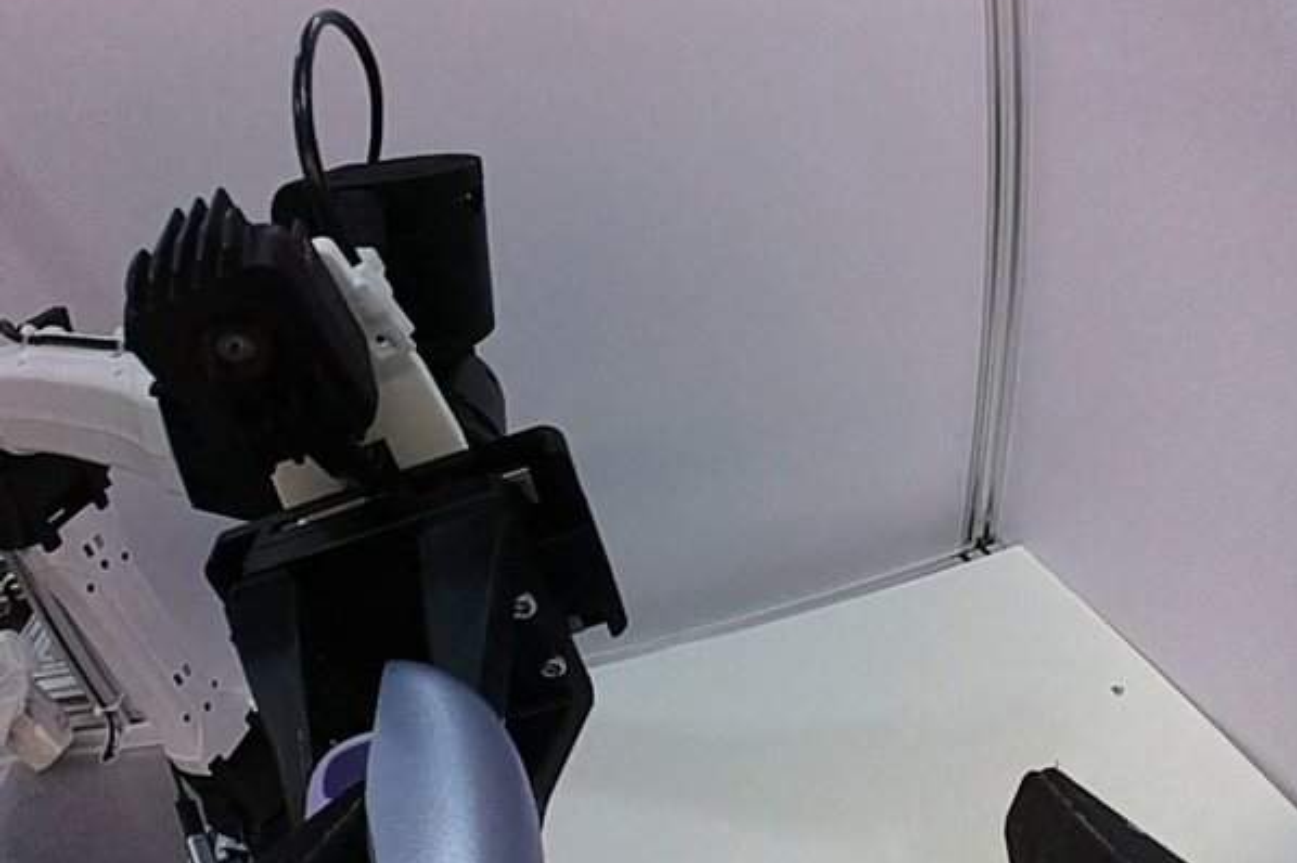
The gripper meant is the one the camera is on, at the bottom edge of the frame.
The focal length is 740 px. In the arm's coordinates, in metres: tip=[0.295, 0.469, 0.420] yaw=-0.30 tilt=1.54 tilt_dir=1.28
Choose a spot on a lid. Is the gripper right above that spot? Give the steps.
Lid: at (452, 833)
Going straight down, the gripper lands: below the picture
Gap right in the picture ~ -0.030 m
Gap up in the picture ~ -0.010 m (as if seen from straight overhead; perspective puts the point's pixel above the landing spot)
Picture right, in the arm's axes = (cos(yaw), sin(yaw)) = (cos(-0.30), sin(-0.30)) = (0.955, -0.296)
Picture up, in the arm's axes = (-sin(yaw), cos(yaw)) = (0.296, 0.955)
Move = gap right * picture right + gap up * picture up = -0.030 * (0.955, -0.296) + (-0.010) * (0.296, 0.955) = (-0.032, -0.001) m
New position = tip + move = (0.295, 0.469) + (-0.032, -0.001) = (0.263, 0.468) m
Distance to move = sqrt((-0.032)**2 + (-0.001)**2) = 0.032 m
Lined up (within 0.02 m)? 0.032 >= 0.02, so no
